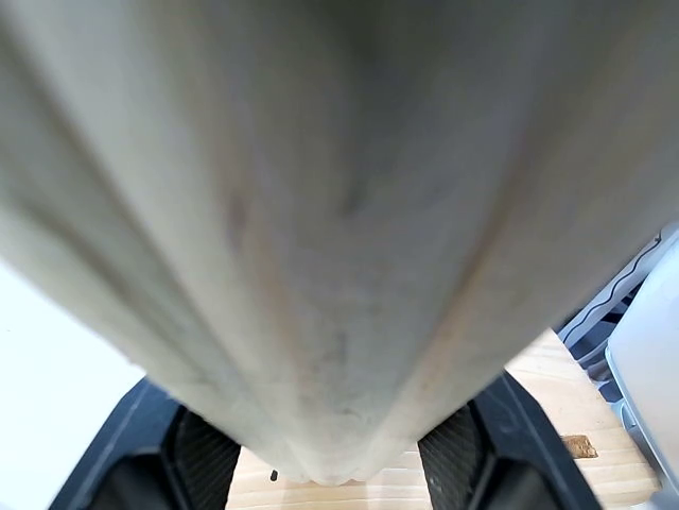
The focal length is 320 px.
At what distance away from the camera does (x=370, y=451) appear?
0.241ft

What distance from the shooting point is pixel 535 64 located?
0.03m

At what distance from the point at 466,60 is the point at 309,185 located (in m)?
0.02

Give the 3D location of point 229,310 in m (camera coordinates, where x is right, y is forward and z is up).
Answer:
(-0.016, 0.046, -0.005)

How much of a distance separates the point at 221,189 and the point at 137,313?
2.3cm

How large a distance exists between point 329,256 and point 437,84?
2.1 centimetres

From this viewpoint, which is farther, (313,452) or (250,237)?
(313,452)

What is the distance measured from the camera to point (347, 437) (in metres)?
0.07

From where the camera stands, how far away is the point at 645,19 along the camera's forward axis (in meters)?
0.03

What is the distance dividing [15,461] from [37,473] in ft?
0.04

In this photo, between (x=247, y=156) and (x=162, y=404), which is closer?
(x=247, y=156)

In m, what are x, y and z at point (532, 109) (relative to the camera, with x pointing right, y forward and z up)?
(0.019, 0.032, 0.017)

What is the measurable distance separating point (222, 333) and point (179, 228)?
18 mm

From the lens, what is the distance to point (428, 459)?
74mm

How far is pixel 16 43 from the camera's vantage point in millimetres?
28

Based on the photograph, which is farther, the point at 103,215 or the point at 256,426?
the point at 256,426

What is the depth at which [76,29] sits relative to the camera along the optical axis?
0.03m

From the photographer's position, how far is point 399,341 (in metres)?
0.05

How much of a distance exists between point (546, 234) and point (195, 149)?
4.1 centimetres

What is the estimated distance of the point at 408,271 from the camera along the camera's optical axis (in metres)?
0.04

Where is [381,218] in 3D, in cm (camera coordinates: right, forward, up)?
(0.5, 3.7, 0.7)
